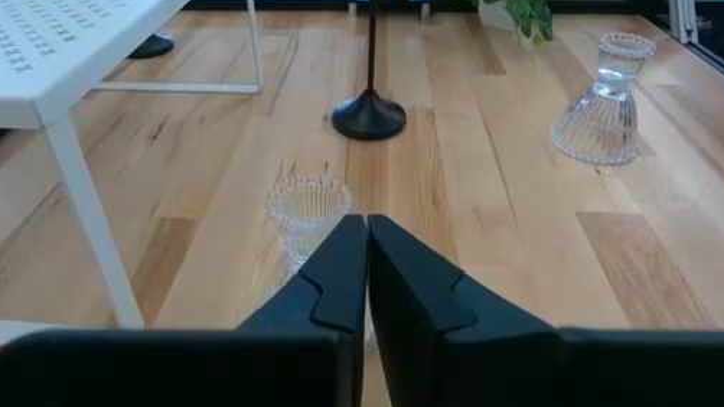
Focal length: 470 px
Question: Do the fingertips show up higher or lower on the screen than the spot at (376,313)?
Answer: In the picture, the fingertips appear higher than the spot at (376,313).

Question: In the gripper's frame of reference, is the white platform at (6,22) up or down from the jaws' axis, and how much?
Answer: The gripper should go 4.0 centimeters up.

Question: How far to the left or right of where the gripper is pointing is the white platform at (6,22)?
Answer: 16.8 centimeters left, roughly.

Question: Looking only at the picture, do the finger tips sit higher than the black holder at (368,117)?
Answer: No.

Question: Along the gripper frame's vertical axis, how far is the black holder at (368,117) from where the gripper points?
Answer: Shift 5.8 centimeters down.

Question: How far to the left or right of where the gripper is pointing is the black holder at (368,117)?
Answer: 2.9 centimeters right, roughly.

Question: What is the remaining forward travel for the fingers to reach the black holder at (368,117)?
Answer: Still 32.3 centimeters.

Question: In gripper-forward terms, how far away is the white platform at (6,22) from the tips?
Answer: Still 14.1 centimeters.

